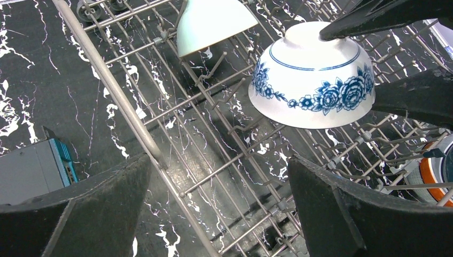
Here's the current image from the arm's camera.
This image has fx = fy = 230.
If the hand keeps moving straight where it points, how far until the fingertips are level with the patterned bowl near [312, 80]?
0.061 metres from the fingertips.
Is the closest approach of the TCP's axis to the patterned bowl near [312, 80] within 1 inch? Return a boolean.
False
